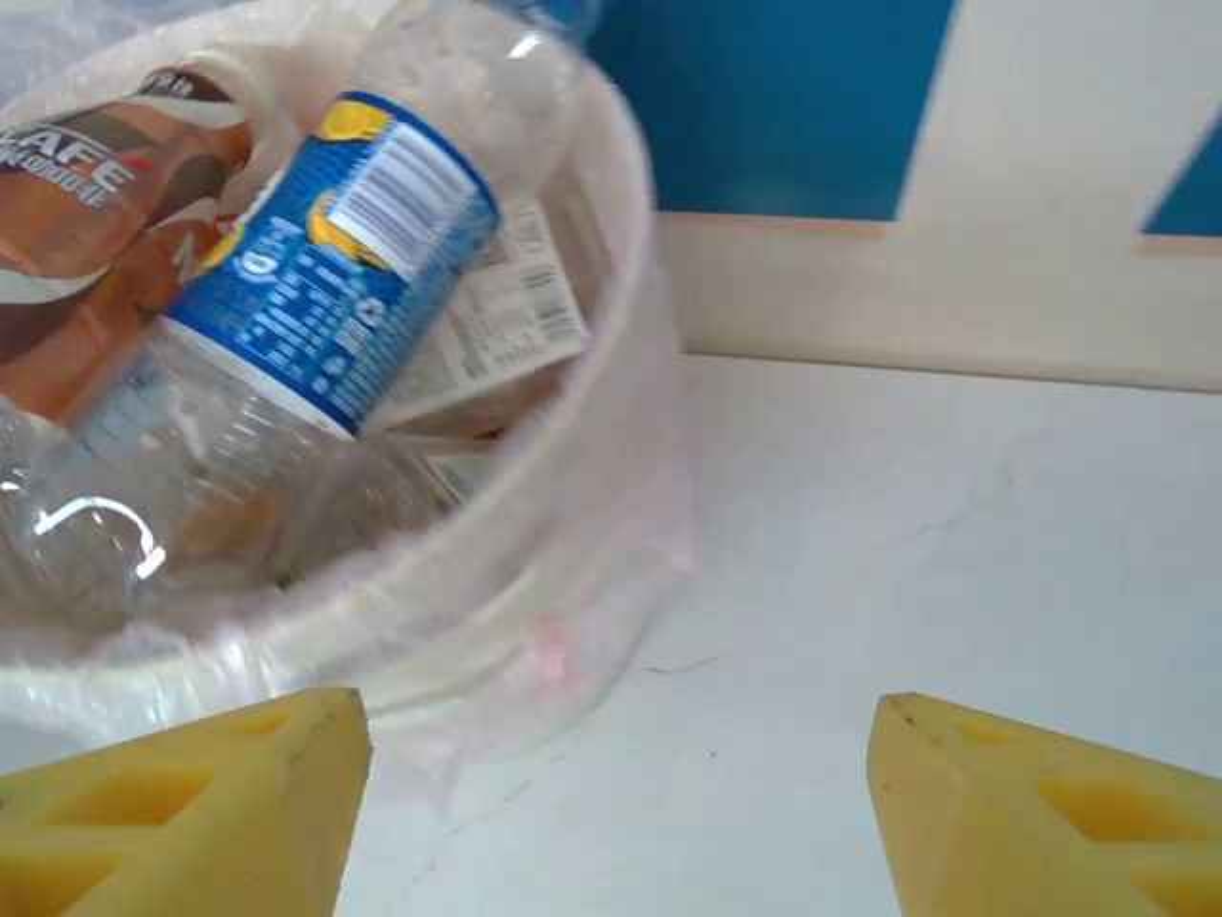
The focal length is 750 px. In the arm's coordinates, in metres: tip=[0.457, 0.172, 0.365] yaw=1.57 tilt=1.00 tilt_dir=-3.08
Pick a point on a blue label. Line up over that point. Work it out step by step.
Blue label: at (325, 287)
Spot straight below the gripper: (682, 858)
Gap right in the image ≈ -0.075 m
Gap up in the image ≈ 0.110 m
Image right, in the arm's axes = (cos(yaw), sin(yaw)) = (cos(1.57), sin(1.57)) = (0.001, 1.000)
Image up, in the arm's axes = (-sin(yaw), cos(yaw)) = (-1.000, 0.001)
Move = gap right × image right + gap up × image up = -0.075 × (0.001, 1.000) + 0.110 × (-1.000, 0.001) = (-0.110, -0.075) m
Goal = tip + move = (0.457, 0.172) + (-0.110, -0.075) = (0.347, 0.097) m
Length of the move = √((-0.110)² + (-0.075)²) = 0.133 m
Already lined up (within 0.02 m)? 0.133 ≥ 0.02, so no
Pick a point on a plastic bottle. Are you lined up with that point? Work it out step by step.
Plastic bottle: at (302, 316)
Spot straight below the gripper: (682, 858)
Gap right in the image ≈ -0.079 m
Gap up in the image ≈ 0.103 m
Image right, in the arm's axes = (cos(yaw), sin(yaw)) = (cos(1.57), sin(1.57)) = (0.001, 1.000)
Image up, in the arm's axes = (-sin(yaw), cos(yaw)) = (-1.000, 0.001)
Move = gap right × image right + gap up × image up = -0.079 × (0.001, 1.000) + 0.103 × (-1.000, 0.001) = (-0.103, -0.079) m
Goal = tip + move = (0.457, 0.172) + (-0.103, -0.079) = (0.354, 0.093) m
Length of the move = √((-0.103)² + (-0.079)²) = 0.130 m
Lined up (within 0.02 m)? 0.130 ≥ 0.02, so no
